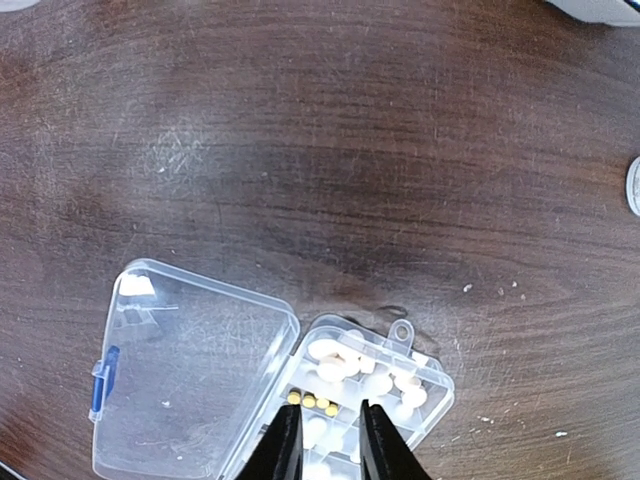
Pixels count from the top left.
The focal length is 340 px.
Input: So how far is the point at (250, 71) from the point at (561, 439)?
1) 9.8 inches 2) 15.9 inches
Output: 1
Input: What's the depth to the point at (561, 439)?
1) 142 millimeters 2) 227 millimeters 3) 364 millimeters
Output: 1
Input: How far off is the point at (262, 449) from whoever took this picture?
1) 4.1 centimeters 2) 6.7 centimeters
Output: 2
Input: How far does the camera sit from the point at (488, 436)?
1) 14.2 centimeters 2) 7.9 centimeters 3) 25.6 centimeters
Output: 1
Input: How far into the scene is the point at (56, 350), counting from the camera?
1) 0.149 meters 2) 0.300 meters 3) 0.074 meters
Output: 1
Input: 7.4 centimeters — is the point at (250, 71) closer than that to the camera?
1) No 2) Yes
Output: 1
